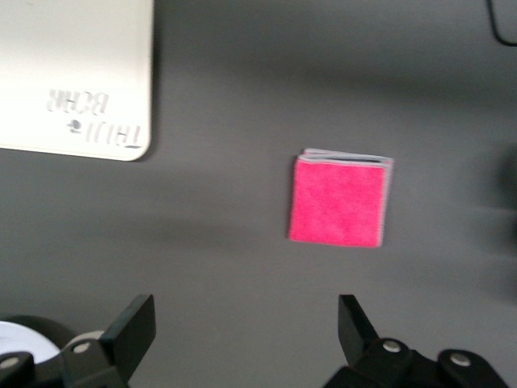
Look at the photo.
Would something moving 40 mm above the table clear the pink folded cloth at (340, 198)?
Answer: yes
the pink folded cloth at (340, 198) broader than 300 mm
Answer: no
